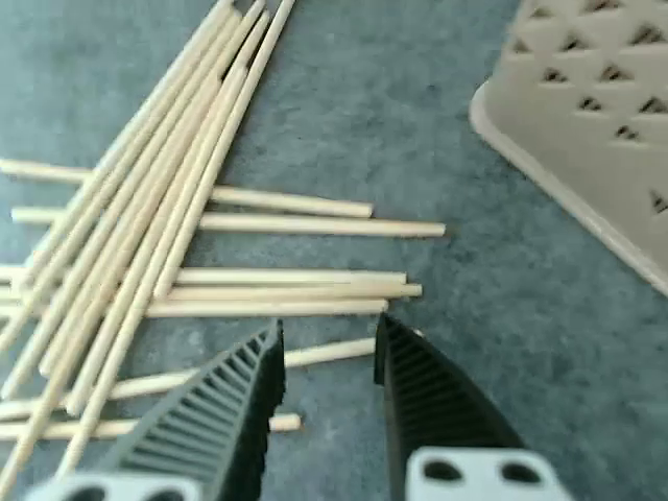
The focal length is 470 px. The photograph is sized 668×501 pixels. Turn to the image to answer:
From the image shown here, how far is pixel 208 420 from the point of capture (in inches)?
3.54

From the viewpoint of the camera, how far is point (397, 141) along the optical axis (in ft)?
0.698

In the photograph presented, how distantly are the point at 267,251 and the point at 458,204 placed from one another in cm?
8.4

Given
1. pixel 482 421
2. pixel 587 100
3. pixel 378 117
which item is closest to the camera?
pixel 482 421

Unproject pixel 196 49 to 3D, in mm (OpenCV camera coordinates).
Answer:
(-66, -98, 229)

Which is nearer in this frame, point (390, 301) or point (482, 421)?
point (482, 421)

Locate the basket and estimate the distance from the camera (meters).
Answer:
[585, 125], 0.163 meters

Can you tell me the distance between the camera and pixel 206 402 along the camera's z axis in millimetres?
95

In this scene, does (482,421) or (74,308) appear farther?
(74,308)

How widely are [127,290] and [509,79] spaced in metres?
0.172

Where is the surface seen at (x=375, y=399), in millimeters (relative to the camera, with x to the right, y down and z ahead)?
(16, 57, 181)

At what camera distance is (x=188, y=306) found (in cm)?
19.4

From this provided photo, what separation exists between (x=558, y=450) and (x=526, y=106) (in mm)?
127

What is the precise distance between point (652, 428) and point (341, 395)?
0.113 m

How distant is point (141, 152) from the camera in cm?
21.8

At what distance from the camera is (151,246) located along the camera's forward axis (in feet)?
0.657

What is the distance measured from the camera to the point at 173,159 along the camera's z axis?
21.0 centimetres

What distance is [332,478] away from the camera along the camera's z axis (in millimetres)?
174

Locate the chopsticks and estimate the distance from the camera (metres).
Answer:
[189,209], 0.204 metres
